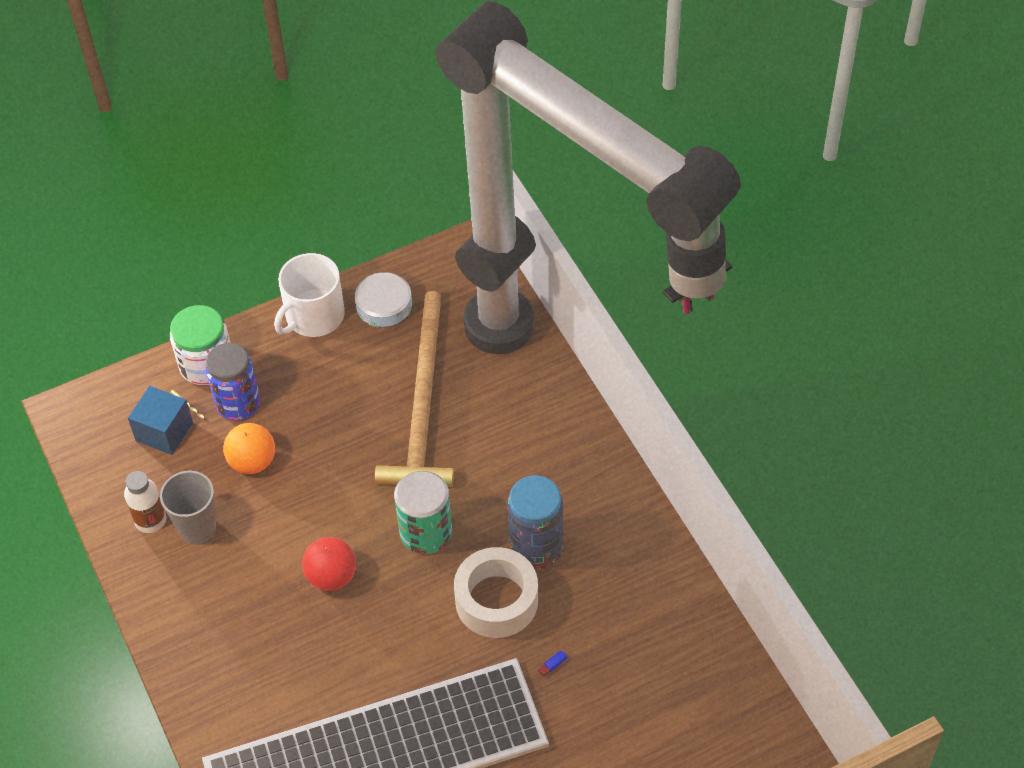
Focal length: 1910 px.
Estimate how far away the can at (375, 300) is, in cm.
286.5
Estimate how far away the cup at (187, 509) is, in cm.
270.6
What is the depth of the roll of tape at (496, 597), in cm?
261.0
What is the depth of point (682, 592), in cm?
262.1
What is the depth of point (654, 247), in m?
3.801
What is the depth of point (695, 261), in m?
2.366
